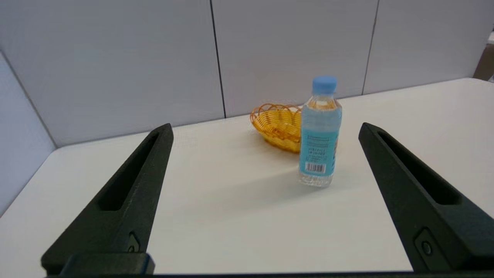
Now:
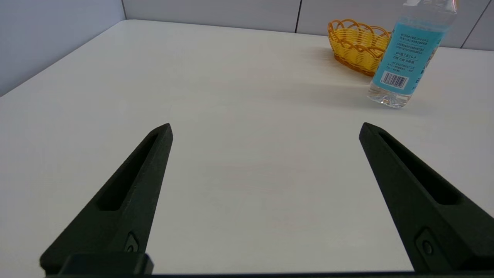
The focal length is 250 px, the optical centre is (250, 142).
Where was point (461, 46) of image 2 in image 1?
[362, 94]
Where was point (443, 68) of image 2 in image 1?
[353, 123]
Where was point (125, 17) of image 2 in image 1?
[55, 146]
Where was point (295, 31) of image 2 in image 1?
[224, 115]
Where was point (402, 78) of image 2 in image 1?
[321, 166]
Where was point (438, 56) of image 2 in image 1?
[347, 111]
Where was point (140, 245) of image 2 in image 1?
on the gripper
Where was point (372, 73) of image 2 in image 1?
[298, 152]
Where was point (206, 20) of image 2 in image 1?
[139, 127]
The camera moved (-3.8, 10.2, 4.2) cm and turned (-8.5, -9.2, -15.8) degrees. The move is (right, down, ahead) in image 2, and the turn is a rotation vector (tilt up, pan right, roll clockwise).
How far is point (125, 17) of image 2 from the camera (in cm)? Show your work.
In image 1: (55, 146)
Lens distortion: small
Corrected for the turn = (55, 146) rotated by (8.5, 9.2, 15.8) degrees = (119, 66)
Disparity in y = 66 - 17 = 49 px
Pixels from centre = 66 - 142 = -76 px
Depth = (focal length × move down - pixels from centre × move ahead) / disparity = (250 × 10.2 - (-76) × 4.2) / 49 = (2550 - (-319.2)) / 49 = 2869.2 / 49 = 58.6 cm
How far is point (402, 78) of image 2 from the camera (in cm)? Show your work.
In image 1: (321, 166)
Lens distortion: small
Corrected for the turn = (321, 166) rotated by (8.5, 9.2, 15.8) degrees = (361, 155)
Disparity in y = 155 - 78 = 77 px
Pixels from centre = 155 - 142 = 13 px
Depth = (focal length × move down - pixels from centre × move ahead) / disparity = (250 × 10.2 - 13 × 4.2) / 77 = (2550 - 54.6) / 77 = 2495.4 / 77 = 32.4 cm
